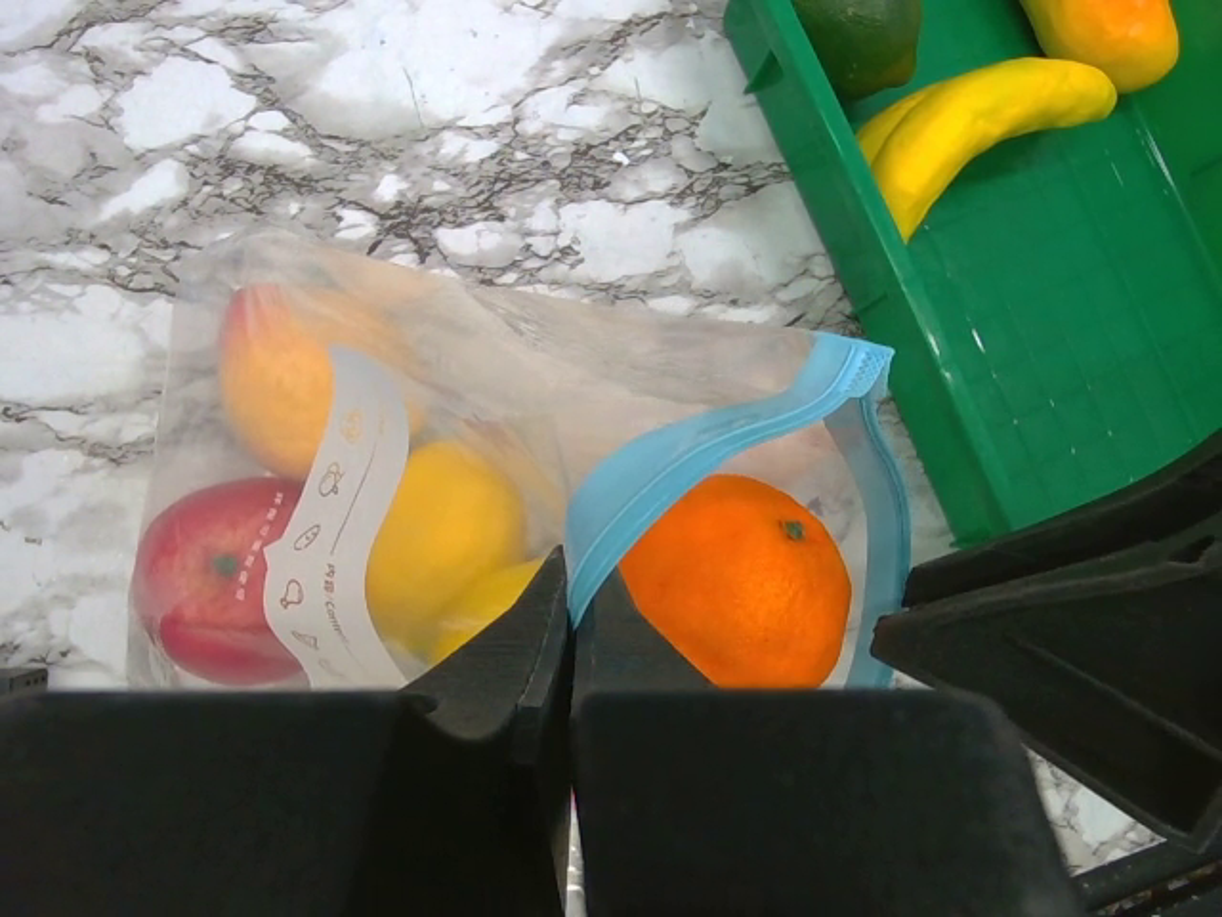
The lemon — how long is it? Reply in plain English. Physically, the lemon is about 75 millimetres in length.
What's farther from the viewpoint: the orange or the banana? Reply in plain English. Of the orange and the banana, the one sitting further away is the banana.
In the real world, how wide is the lemon? Reply in plain English. A grasp on the lemon requires a jaw opening of about 44 millimetres.
Depth reading at the lemon? Reply in plain English. In camera coordinates, the lemon has a depth of 270 millimetres.
